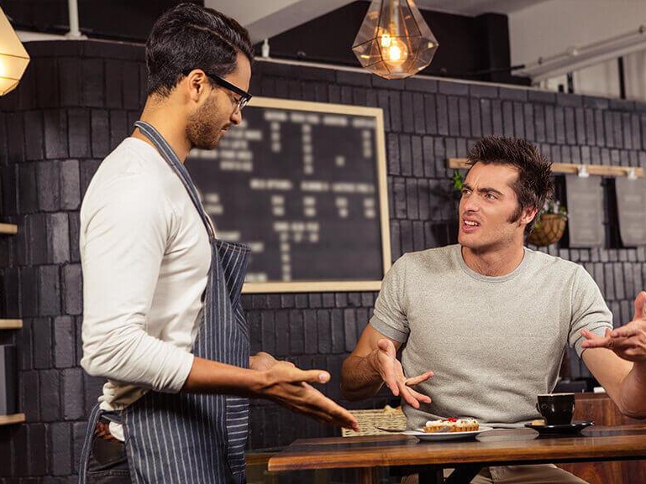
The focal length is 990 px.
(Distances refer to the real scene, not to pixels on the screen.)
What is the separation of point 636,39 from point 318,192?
8.17ft

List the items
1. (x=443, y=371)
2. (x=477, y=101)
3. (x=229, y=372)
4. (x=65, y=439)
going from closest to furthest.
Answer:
(x=229, y=372), (x=443, y=371), (x=65, y=439), (x=477, y=101)

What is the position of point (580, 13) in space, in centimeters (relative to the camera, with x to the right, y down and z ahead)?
(186, -165, 714)

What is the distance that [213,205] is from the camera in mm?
5691

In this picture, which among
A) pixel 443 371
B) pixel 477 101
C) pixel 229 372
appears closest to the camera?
pixel 229 372

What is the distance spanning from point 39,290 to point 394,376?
3423 millimetres

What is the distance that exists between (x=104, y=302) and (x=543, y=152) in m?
5.74

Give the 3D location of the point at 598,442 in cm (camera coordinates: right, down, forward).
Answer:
(57, 41, 204)

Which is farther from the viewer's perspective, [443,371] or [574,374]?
[574,374]

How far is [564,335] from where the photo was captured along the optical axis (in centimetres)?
279

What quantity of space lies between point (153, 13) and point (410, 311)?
12.6ft

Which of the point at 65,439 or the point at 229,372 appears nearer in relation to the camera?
the point at 229,372

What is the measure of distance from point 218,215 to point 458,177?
1713 mm

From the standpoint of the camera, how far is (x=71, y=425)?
525 centimetres

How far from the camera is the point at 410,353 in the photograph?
289cm

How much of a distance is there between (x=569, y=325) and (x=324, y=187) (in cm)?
340

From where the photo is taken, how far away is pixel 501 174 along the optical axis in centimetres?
300

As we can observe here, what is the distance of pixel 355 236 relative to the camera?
6.18 meters

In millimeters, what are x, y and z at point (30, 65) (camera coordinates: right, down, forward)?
(-1584, -956, 5400)

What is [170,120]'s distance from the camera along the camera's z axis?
6.62 feet

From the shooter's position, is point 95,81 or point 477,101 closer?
point 95,81

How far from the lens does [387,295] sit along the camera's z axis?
2.95 m

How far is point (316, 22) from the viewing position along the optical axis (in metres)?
6.72
